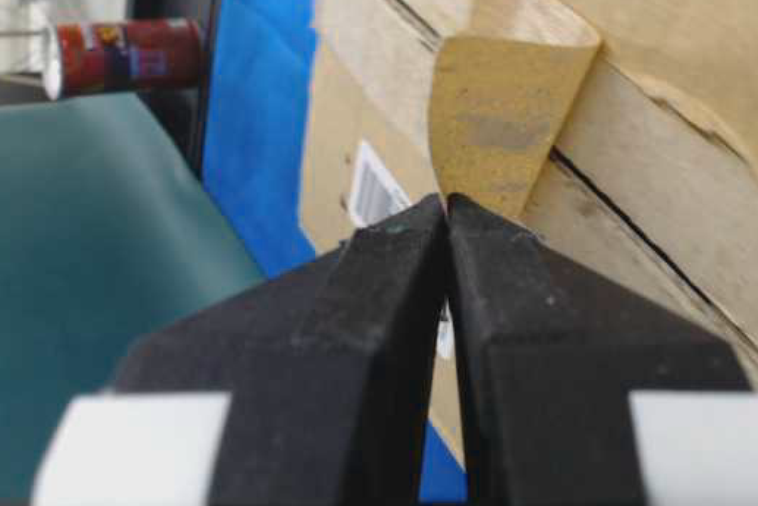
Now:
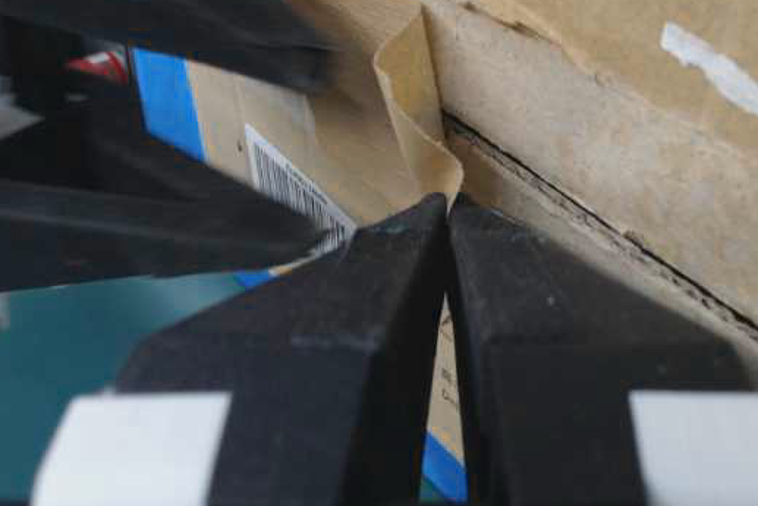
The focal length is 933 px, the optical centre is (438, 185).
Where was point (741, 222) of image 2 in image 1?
out of view
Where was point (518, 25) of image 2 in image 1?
[710, 133]
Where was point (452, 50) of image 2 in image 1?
[626, 135]
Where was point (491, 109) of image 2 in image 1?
[653, 201]
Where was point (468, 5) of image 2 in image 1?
[658, 99]
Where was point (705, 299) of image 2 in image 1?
out of view
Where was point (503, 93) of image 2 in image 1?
[671, 189]
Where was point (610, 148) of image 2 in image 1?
out of view
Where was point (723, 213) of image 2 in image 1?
out of view
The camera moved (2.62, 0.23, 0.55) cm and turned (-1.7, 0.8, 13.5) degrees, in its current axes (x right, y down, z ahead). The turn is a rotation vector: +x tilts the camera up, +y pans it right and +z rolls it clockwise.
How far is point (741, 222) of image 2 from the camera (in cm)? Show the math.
In image 1: out of view, so can't triangulate
Estimated depth ~ 12.6 cm
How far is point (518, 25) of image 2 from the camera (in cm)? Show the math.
In image 1: (710, 133)
Lens distortion: small
With the camera's turn undone = (710, 133) rotated by (1.7, -0.8, -13.5) degrees = (674, 45)
Disparity in x = 674 - 518 = 156 px
Pixels from centre = 674 - 438 = 236 px
Depth = (focal length * move right - pixels from centre * move ahead) / disparity = (933 * 2.62 - 236 * 0.55) / 156 = (2444.46 - 129.8) / 156 = 2314.66 / 156 = 14.8 cm
